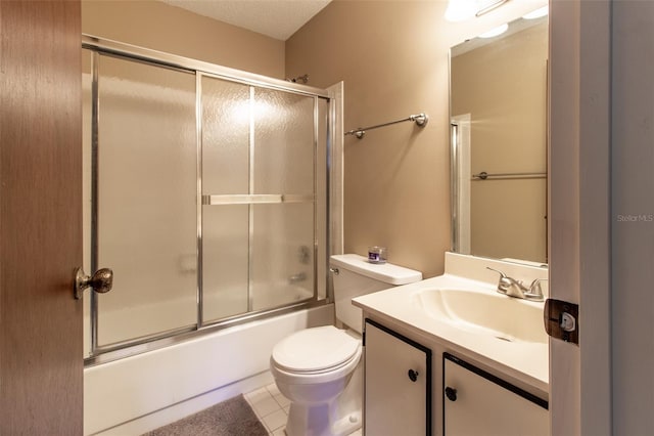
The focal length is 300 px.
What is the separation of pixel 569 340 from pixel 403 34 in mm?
1608

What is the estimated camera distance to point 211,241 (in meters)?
1.91

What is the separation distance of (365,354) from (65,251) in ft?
3.06

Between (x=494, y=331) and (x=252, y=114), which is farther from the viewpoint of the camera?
(x=252, y=114)

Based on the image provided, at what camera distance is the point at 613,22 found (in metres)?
0.39

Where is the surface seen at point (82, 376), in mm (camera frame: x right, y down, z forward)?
(-565, 364, 703)

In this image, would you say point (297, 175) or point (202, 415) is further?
point (297, 175)

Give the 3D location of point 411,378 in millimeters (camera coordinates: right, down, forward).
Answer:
(252, 479, 912)

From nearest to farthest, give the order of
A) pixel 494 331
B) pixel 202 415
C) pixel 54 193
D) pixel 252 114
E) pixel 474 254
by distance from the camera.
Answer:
pixel 54 193
pixel 494 331
pixel 474 254
pixel 202 415
pixel 252 114

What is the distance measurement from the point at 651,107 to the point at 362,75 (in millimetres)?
1689

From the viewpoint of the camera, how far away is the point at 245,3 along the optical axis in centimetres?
210

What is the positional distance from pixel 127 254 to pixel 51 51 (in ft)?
5.31

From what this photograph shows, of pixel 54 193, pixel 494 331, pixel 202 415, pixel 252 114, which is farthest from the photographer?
pixel 252 114

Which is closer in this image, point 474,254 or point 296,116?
point 474,254

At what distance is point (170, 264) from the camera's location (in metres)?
1.97

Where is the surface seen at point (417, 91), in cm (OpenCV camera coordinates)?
(45, -63, 153)

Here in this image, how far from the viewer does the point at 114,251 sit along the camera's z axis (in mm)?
1811

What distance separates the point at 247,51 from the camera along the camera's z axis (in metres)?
2.44

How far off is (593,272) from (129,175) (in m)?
2.10

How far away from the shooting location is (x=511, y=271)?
116cm

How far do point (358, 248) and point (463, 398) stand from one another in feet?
3.99

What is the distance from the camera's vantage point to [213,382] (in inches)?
67.9

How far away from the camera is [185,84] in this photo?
6.08 feet
